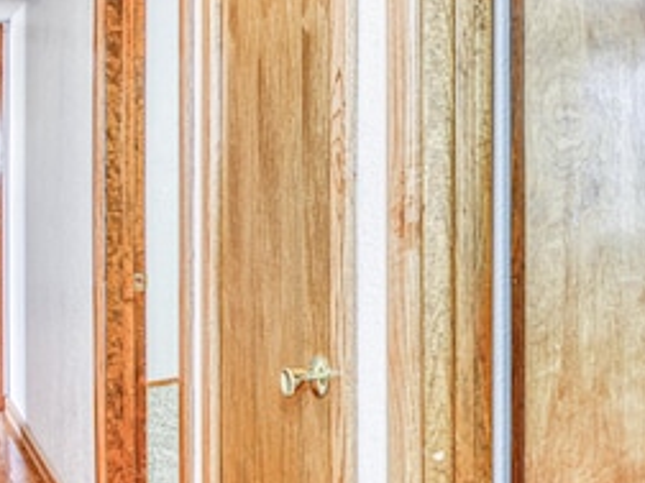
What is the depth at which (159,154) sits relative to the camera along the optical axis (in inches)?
190

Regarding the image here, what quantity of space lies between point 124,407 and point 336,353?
1.63 metres

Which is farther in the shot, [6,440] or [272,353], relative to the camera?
[6,440]

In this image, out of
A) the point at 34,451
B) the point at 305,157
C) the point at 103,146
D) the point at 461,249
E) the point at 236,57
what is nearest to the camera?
the point at 461,249

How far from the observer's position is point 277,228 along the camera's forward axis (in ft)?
4.46

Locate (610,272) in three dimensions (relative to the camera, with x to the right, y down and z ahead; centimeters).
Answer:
(37, 4, 95)

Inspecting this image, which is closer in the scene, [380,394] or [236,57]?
[380,394]

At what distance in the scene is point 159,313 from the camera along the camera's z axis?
191 inches

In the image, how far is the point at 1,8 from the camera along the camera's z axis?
4.10 m

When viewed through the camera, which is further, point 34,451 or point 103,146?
point 34,451

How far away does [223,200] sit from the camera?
5.22ft

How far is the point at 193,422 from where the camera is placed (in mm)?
1825

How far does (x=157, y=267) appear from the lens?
4812 millimetres

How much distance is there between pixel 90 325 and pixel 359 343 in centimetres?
184

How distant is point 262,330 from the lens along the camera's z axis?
143cm

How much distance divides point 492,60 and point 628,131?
0.21m

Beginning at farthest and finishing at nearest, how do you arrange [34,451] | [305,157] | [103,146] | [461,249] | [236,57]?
1. [34,451]
2. [103,146]
3. [236,57]
4. [305,157]
5. [461,249]

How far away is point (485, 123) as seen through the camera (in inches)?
36.1

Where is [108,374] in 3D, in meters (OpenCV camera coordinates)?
(-0.61, 0.39, 2.57)

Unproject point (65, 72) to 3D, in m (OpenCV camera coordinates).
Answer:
(-0.90, -0.62, 3.06)

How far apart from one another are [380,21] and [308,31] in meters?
0.26

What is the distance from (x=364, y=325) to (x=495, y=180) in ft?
0.86

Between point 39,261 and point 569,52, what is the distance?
3.02m
